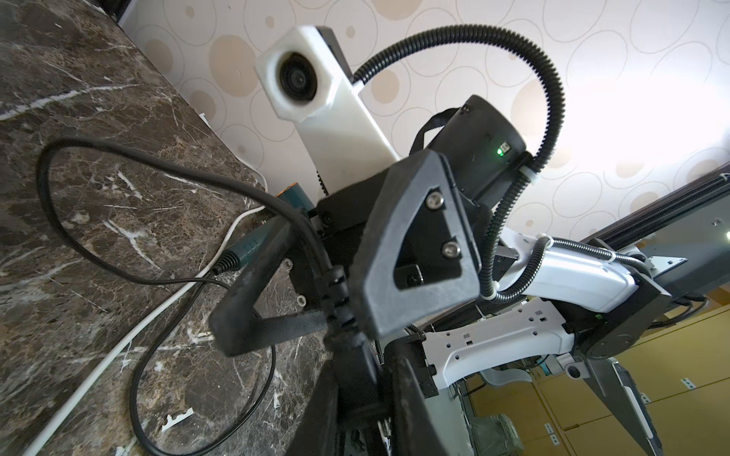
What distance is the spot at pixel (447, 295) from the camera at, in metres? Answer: I'd say 0.096 metres.
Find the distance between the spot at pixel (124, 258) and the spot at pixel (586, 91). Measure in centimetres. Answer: Best guess: 78.8 centimetres.
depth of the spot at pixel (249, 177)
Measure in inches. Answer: The camera is 20.8 inches from the spot at pixel (249, 177).
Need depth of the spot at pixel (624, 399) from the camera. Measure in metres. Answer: It's about 0.500 metres away.
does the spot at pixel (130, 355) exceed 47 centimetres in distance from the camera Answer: nope
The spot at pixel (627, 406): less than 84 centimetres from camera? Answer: yep
